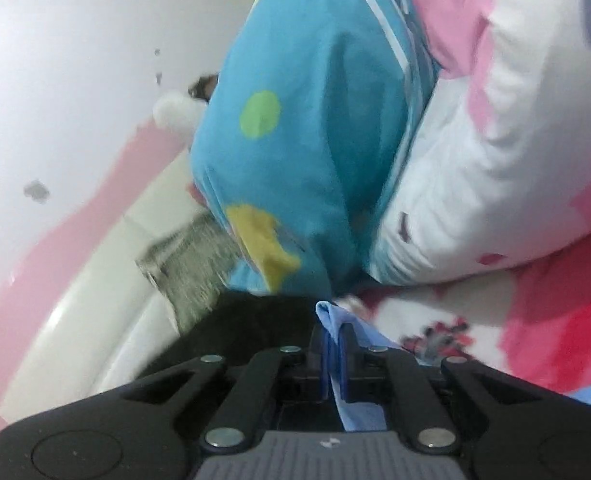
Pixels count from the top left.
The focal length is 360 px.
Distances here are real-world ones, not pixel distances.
How far is the point at <515, 154> away from the point at <553, 215>?
=> 47 mm
How far is the point at <510, 65> away from the point at <519, 90>?
=> 15 mm
How far is the point at <554, 70> away from the point at <456, 461>?
=> 174 mm
Depth-wise, which is further back, the point at <515, 154> or the point at <456, 461>?
=> the point at <515, 154>
What's the z-distance of the point at <553, 215> from the camera?
=> 162 mm
Tell me if the point at <554, 70> is beyond 56 mm from the camera.
=> yes
